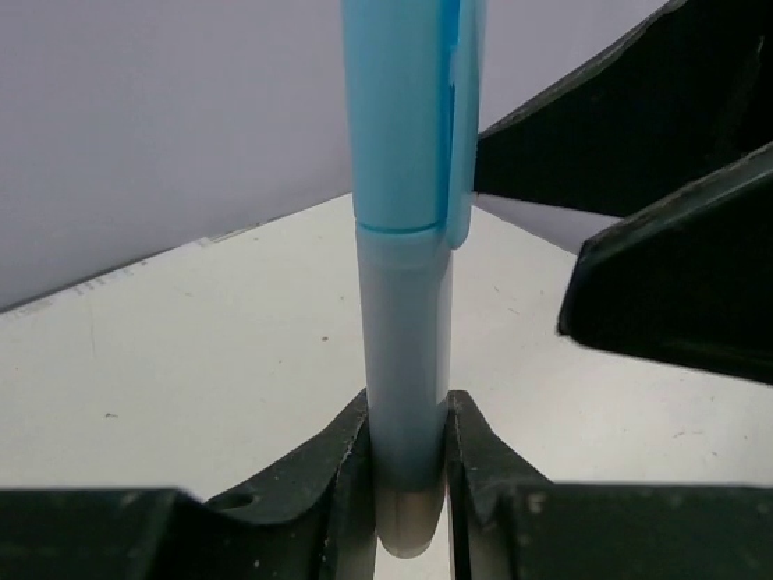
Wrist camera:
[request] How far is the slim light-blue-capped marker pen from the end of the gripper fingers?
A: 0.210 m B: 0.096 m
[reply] B: 0.096 m
